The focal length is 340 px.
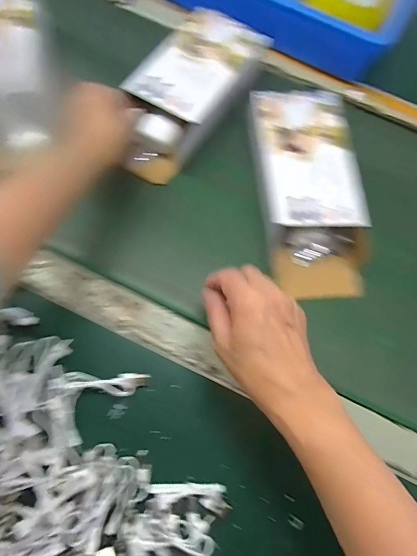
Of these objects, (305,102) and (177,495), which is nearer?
(177,495)

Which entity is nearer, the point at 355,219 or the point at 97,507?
the point at 97,507

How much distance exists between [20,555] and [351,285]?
0.39 metres

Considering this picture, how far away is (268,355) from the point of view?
0.796 feet

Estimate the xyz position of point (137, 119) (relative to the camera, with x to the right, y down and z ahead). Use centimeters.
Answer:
(-8.8, -19.5, 42.1)

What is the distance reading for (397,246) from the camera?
0.63m

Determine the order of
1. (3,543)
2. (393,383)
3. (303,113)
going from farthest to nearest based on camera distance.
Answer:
1. (393,383)
2. (303,113)
3. (3,543)

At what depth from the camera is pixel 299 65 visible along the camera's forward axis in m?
0.49

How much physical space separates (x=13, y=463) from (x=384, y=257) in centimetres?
63.3

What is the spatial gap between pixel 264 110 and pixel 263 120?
0.01 metres

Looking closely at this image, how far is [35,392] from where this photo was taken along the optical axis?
310 millimetres

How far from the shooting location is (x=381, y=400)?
581 mm

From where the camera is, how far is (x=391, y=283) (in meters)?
0.63

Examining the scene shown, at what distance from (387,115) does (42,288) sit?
1.734ft

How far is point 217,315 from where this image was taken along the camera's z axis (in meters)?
0.28

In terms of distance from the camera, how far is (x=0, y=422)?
30.3 centimetres

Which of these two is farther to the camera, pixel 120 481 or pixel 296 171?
pixel 296 171

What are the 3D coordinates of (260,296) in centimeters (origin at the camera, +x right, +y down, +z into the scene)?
(4.1, 1.5, 26.7)

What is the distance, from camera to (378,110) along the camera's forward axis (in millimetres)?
504

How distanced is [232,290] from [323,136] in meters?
0.26

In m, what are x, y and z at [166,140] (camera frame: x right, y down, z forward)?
(-0.052, -0.170, 0.425)

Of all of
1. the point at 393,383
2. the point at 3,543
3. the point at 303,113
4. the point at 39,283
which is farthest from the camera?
the point at 393,383
